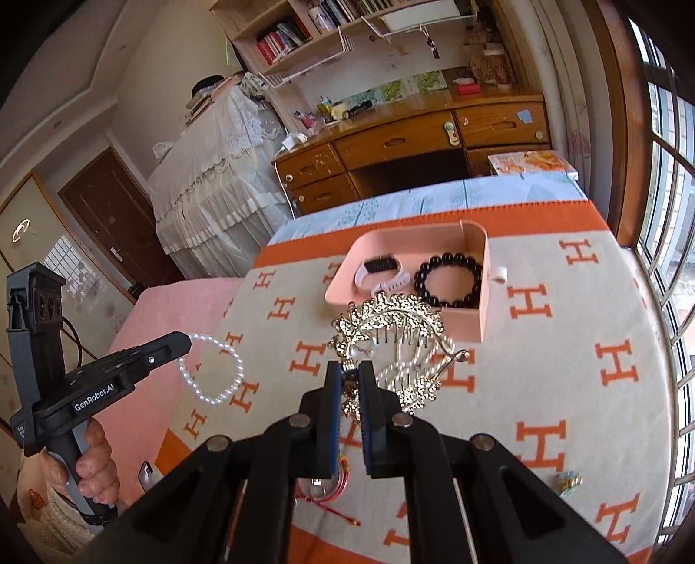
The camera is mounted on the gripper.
The camera is separated from pixel (554,385) by 17.0 cm.
Pixel (308,314) is at a depth of 37.5 cm.
Relative to the camera, pixel (448,400) sits at a depth of 21.4 cm.
Comparing pixel (130,244) and pixel (339,404), the more distant object is pixel (130,244).
In this image, the depth of pixel (307,500) is roughly 19.9 cm.
As far as I can tell, pixel (174,302) is 105.5 cm from the camera.
From pixel (308,314) to pixel (448,400) it is 22.8 cm.
Pixel (174,302) and pixel (339,404) are 126.3 cm apart.
